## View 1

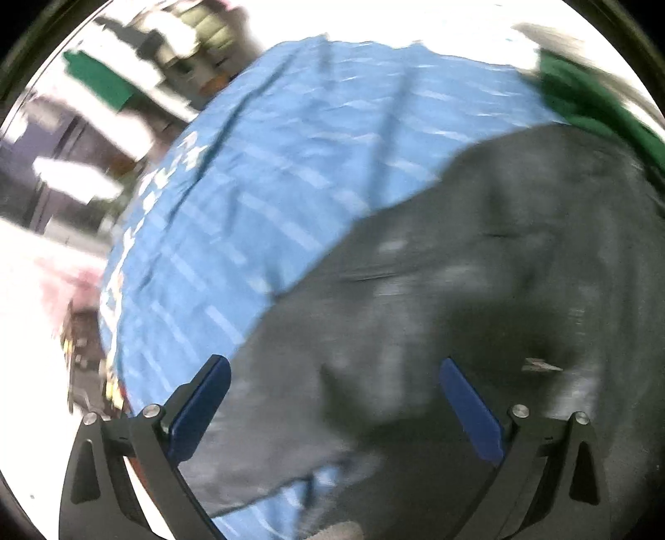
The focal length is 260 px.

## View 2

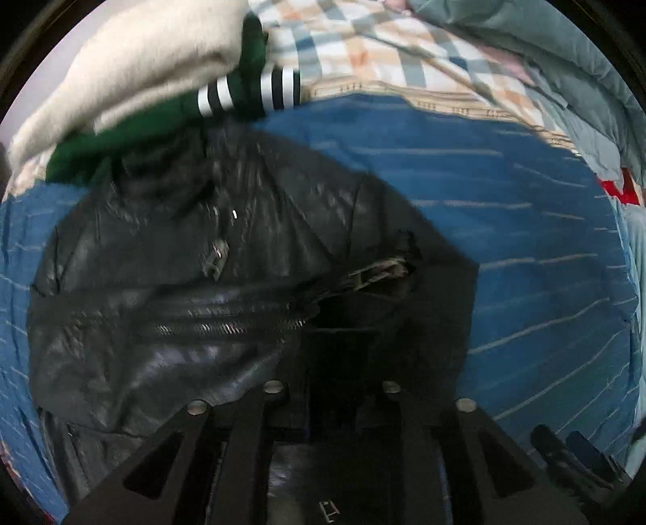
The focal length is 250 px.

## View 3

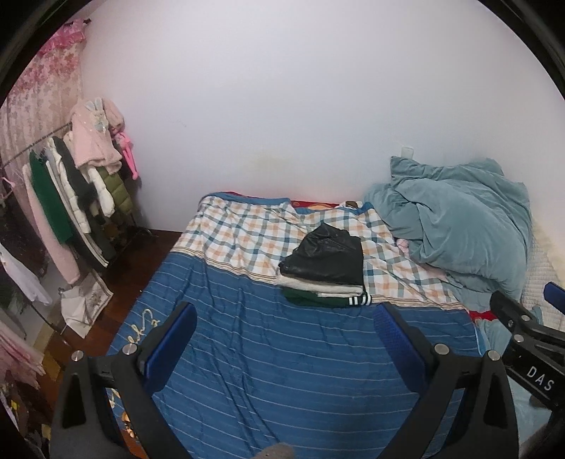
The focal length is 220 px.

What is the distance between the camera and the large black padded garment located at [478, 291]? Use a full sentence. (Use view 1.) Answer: Measured from the camera, the large black padded garment located at [478, 291] is 0.147 m away.
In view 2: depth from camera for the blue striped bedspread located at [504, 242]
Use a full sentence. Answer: The camera sees the blue striped bedspread located at [504, 242] at a depth of 0.156 m.
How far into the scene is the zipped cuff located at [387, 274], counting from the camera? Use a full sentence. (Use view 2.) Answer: The zipped cuff located at [387, 274] is at a depth of 0.138 m.
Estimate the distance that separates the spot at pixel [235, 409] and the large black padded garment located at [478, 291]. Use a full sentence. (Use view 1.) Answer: The segment joining the spot at pixel [235, 409] and the large black padded garment located at [478, 291] has a length of 0.210 m.
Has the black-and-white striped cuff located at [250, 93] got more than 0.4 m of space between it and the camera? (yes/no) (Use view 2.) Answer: no
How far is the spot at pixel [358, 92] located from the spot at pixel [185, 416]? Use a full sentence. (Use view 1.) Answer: The distance from the spot at pixel [358, 92] to the spot at pixel [185, 416] is 0.369 m.
